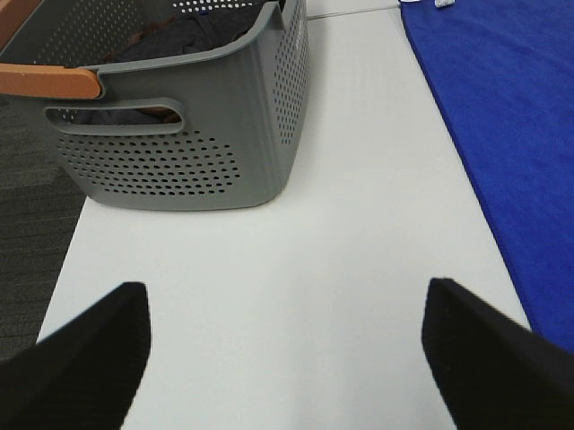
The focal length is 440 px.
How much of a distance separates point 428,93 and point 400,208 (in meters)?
0.18

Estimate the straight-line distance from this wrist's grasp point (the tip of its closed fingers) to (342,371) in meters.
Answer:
0.26

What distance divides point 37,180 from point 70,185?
149mm

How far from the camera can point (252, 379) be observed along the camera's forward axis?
36.1 centimetres

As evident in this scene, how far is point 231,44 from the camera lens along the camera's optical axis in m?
0.32

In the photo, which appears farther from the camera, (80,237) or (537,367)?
(80,237)

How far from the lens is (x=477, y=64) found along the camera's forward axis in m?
0.56

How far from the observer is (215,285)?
42.0 centimetres

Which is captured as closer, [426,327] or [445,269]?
[426,327]

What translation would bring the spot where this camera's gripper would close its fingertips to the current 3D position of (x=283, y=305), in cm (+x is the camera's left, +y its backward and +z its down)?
(0.1, -27.7, 6.7)

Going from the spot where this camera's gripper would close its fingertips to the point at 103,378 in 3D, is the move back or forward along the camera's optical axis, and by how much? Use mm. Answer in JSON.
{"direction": "back", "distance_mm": 28}

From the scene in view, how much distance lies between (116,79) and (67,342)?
11.04 inches

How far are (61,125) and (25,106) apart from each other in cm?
3.0

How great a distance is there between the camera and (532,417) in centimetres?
7.4

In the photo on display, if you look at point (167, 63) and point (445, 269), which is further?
point (445, 269)

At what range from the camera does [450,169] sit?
467mm

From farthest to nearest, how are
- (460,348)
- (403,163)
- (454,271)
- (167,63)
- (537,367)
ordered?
(403,163), (454,271), (167,63), (460,348), (537,367)

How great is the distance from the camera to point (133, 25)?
624mm

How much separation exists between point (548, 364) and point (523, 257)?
353mm

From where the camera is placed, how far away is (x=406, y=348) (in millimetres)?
358

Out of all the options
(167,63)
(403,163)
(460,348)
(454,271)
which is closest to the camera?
(460,348)

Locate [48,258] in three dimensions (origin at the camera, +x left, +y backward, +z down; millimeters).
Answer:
(738, -1393, 197)

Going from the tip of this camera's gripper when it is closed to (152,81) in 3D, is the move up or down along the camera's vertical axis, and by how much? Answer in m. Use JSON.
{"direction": "up", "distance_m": 0.116}

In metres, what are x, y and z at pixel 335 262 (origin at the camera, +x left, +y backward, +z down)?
(-0.048, -0.416, 0.064)

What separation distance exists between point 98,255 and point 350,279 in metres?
0.26

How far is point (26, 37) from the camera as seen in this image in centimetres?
43.9

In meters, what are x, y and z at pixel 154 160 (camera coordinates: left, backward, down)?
(0.122, -0.413, -0.032)
